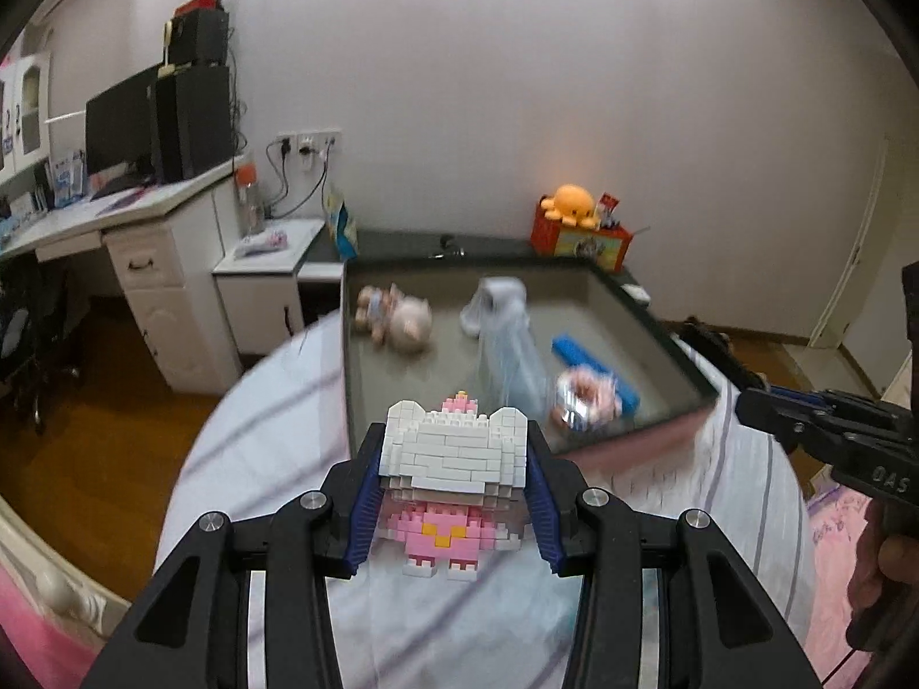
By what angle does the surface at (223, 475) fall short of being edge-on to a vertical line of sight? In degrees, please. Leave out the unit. 90
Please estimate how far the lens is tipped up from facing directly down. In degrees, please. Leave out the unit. 50
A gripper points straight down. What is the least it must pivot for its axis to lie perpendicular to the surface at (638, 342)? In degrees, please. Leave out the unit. 87
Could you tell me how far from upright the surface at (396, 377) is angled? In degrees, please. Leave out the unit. 90
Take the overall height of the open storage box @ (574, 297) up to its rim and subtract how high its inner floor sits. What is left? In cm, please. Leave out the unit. 5.2
